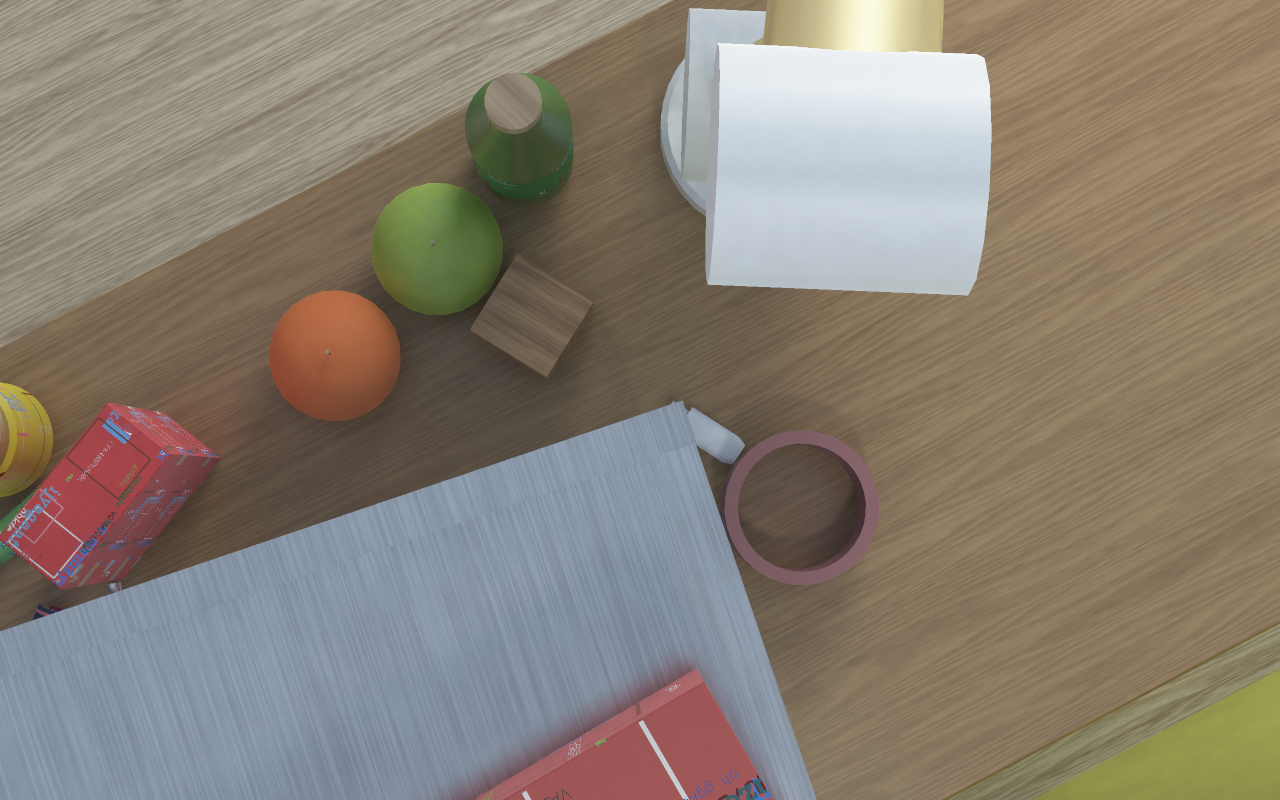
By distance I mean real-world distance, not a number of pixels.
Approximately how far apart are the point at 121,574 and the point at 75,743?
1.890 feet

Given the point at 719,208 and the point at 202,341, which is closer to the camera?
the point at 719,208

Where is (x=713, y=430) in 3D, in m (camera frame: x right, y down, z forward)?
(0.045, 0.019, 1.572)

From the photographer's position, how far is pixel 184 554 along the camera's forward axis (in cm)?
157.4

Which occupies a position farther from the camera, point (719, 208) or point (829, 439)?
point (829, 439)

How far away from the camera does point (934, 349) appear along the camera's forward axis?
1.59m

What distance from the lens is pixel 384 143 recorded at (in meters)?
2.33

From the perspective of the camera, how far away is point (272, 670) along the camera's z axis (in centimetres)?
98.6

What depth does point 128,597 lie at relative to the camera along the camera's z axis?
986 millimetres

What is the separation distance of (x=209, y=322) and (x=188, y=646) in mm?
616

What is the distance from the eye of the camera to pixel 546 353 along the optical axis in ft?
5.01

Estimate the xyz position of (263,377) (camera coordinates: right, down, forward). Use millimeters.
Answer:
(-230, -14, 1578)

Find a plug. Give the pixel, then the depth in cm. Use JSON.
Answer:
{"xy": [714, 437], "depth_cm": 157.1}

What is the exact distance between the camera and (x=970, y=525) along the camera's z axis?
1583mm

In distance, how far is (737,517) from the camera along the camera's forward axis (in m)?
1.53

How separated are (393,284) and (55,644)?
0.57 m

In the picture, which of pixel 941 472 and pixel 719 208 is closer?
pixel 719 208

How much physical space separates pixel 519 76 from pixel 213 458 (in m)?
0.34
